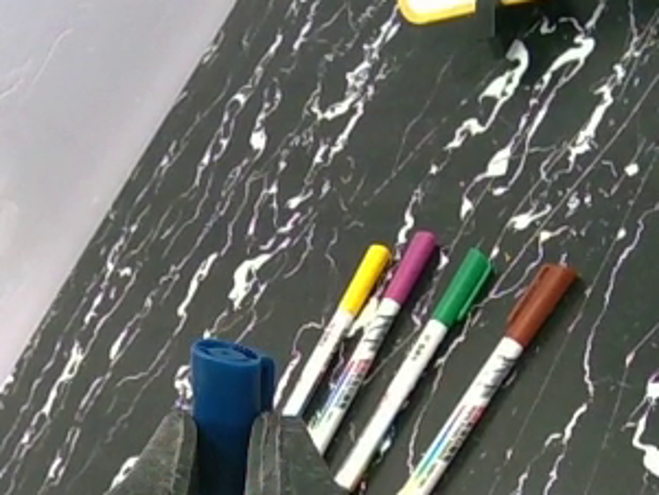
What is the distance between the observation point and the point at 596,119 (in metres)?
0.446

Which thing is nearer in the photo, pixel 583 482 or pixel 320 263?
pixel 583 482

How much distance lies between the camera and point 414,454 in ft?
1.295

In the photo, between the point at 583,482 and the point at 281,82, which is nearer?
the point at 583,482

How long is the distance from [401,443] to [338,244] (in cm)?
15.6

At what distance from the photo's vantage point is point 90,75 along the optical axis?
2.592ft

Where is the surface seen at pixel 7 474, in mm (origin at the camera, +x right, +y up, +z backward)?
(-247, -173, -635)

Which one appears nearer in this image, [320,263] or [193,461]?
[193,461]

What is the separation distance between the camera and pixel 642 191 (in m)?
0.400

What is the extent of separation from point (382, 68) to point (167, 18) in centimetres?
31.1

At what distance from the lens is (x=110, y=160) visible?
80.7 centimetres

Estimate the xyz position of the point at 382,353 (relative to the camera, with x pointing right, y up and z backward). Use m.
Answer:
(0.027, -0.056, -0.448)

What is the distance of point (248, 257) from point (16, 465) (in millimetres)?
250

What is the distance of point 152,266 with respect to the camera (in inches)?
26.32

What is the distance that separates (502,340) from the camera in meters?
0.390

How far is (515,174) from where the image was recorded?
0.460 m

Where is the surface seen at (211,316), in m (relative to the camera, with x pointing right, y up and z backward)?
(-0.079, -0.046, -0.572)

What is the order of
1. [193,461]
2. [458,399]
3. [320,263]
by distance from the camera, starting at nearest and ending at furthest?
1. [193,461]
2. [458,399]
3. [320,263]

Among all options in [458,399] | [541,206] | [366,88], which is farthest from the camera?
[366,88]

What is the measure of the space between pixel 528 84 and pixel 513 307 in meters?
0.150

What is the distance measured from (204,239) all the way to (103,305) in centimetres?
11.4

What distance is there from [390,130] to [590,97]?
13.8 cm

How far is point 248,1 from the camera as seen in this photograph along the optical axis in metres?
0.834
